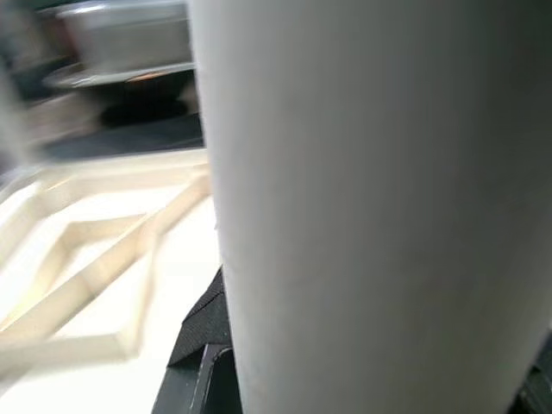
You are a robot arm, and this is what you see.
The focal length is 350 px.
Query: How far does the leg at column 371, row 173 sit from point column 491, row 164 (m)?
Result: 0.014 meters
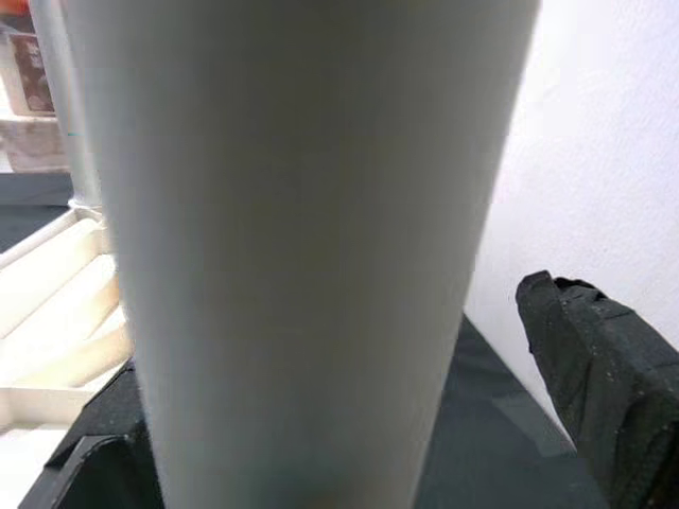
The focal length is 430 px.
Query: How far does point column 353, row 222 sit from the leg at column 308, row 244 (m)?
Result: 0.005 meters
